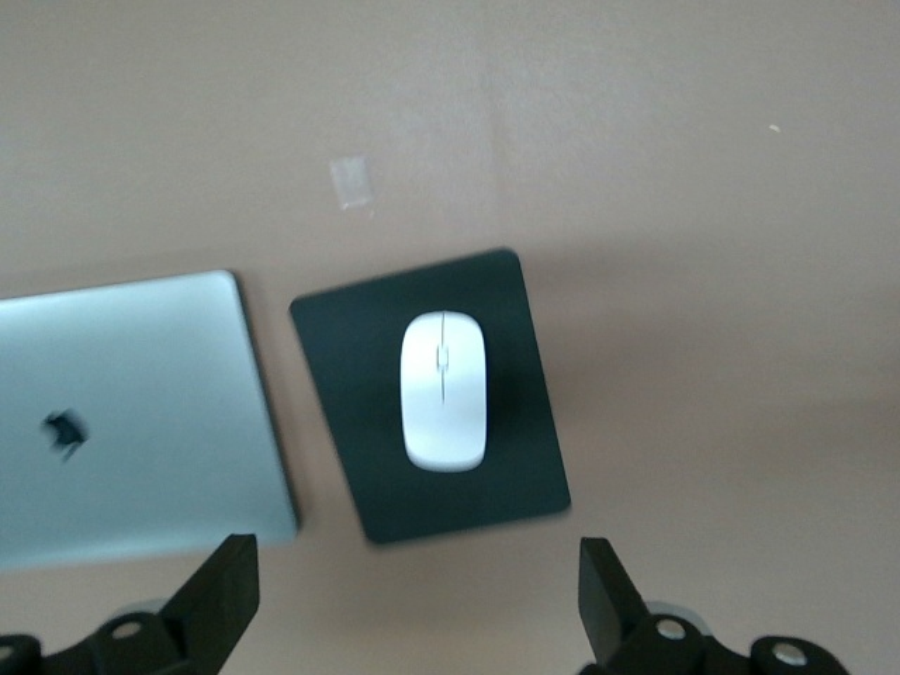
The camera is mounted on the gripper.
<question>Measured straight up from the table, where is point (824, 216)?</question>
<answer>About 0.0 cm</answer>
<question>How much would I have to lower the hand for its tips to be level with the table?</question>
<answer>About 22.4 cm</answer>
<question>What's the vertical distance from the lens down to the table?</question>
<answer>About 36.4 cm</answer>
